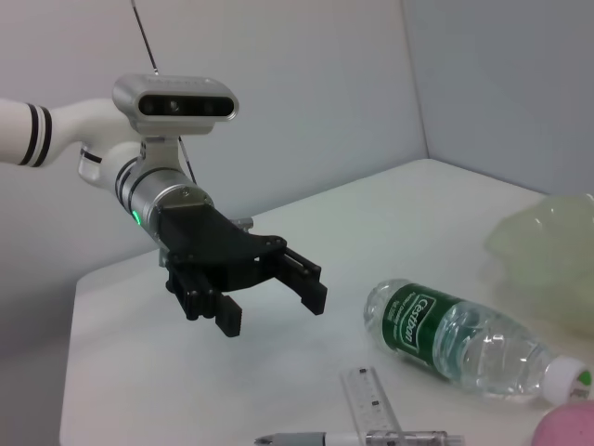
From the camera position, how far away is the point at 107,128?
49.3 centimetres

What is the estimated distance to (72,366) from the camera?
598 mm

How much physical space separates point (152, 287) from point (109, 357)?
15.3 cm

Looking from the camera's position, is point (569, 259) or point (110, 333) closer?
point (569, 259)

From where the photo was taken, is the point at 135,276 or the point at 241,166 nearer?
the point at 135,276

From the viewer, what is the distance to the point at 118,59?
2.566ft

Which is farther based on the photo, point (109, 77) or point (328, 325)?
point (109, 77)

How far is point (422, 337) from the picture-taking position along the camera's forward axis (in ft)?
1.413

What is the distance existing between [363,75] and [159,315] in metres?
0.490

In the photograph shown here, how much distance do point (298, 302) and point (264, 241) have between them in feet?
0.720

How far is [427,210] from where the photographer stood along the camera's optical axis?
0.765 meters

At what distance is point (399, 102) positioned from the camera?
929mm

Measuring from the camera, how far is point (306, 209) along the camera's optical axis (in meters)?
0.881

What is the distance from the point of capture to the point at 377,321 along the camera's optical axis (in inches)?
18.86

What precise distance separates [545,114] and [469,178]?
0.187 meters

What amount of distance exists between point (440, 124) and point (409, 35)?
0.484 feet

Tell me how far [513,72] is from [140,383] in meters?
0.550

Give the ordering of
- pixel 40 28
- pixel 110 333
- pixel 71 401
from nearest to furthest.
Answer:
pixel 71 401
pixel 110 333
pixel 40 28

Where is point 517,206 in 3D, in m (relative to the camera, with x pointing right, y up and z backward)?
(0.267, 0.022, -0.706)

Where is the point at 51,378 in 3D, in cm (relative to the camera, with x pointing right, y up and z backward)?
(-39.7, -24.3, -89.6)

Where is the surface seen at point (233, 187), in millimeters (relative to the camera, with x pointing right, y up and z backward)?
(-112, 60, -899)

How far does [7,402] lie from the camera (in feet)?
2.904

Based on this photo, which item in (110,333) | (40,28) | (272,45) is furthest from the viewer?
(272,45)
